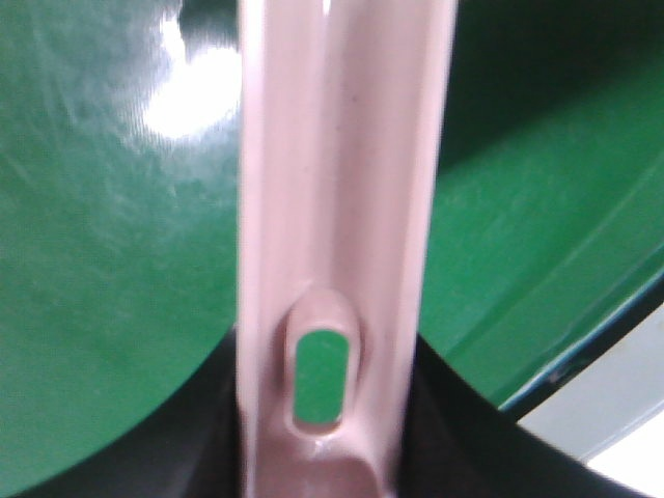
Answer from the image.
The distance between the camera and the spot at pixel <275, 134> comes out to 9 cm.
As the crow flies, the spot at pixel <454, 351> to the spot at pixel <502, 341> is 2 cm.
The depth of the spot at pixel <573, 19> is 14 cm.
